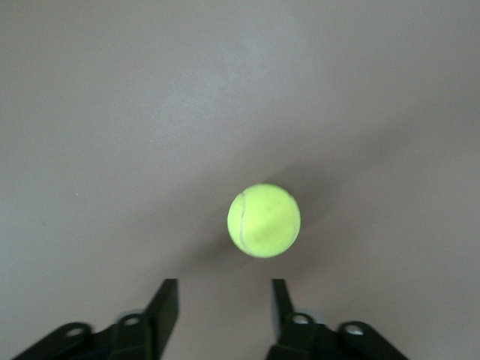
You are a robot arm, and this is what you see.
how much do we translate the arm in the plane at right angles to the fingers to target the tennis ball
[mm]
Slide 29mm to the right and 30mm up.
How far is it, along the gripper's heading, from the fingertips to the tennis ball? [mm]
About 81mm along the axis.
